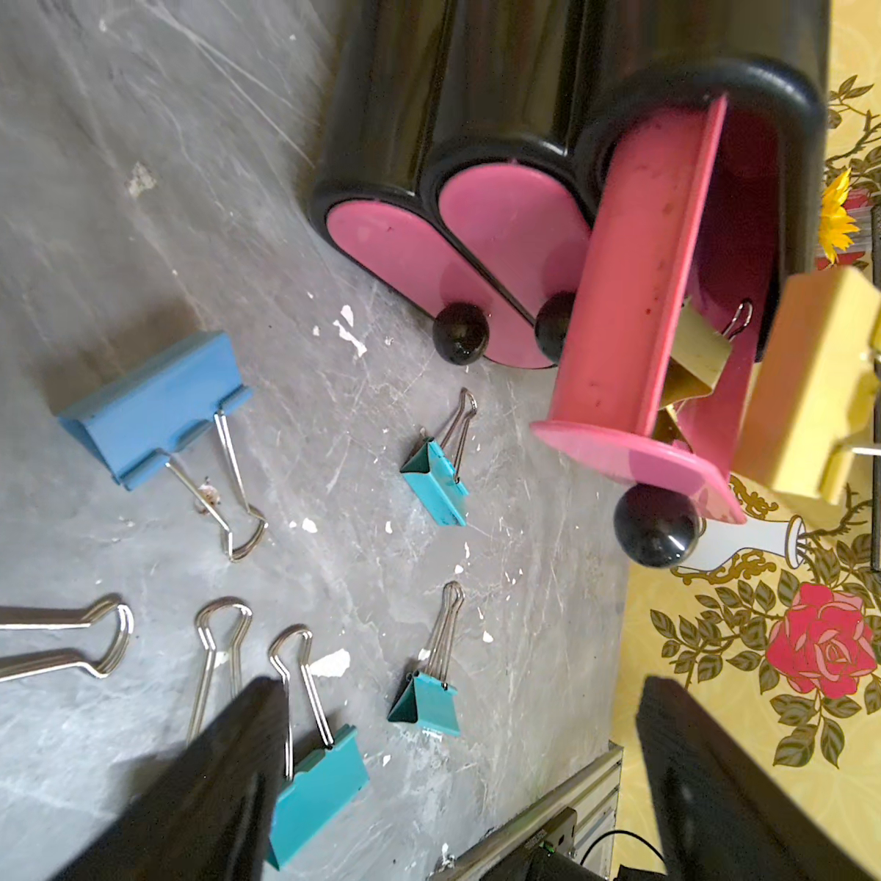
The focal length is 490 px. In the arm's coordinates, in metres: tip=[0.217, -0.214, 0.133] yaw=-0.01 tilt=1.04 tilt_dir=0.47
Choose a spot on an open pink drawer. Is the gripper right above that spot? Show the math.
Open pink drawer: pixel (625, 305)
Going straight down, the gripper lands at: (139, 575)
Offset right in the picture ≈ 0.054 m
Offset up in the picture ≈ 0.078 m
Picture right, in the arm's axes = (cos(yaw), sin(yaw)) = (cos(-0.01), sin(-0.01)) = (1.000, -0.010)
Picture up, in the arm's axes = (-sin(yaw), cos(yaw)) = (0.010, 1.000)
Move = offset right × picture right + offset up × picture up = 0.054 × (1.000, -0.010) + 0.078 × (0.010, 1.000) = (0.055, 0.077) m
Target = tip + move = (0.217, -0.214) + (0.055, 0.077) = (0.272, -0.137) m
Distance to move = √(0.055² + 0.077²) = 0.095 m
Lined up (within 0.02 m)? 0.095 ≥ 0.02, so no
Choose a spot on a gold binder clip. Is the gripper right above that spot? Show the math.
Gold binder clip: pixel (816, 382)
Going straight down, the gripper lands at: (139, 575)
Offset right in the picture ≈ 0.079 m
Offset up in the picture ≈ 0.059 m
Picture right, in the arm's axes = (cos(yaw), sin(yaw)) = (cos(-0.01), sin(-0.01)) = (1.000, -0.010)
Picture up, in the arm's axes = (-sin(yaw), cos(yaw)) = (0.010, 1.000)
Move = offset right × picture right + offset up × picture up = 0.079 × (1.000, -0.010) + 0.059 × (0.010, 1.000) = (0.080, 0.058) m
Target = tip + move = (0.217, -0.214) + (0.080, 0.058) = (0.297, -0.156) m
Distance to move = √(0.080² + 0.058²) = 0.099 m
Lined up (within 0.02 m)? 0.099 ≥ 0.02, so no
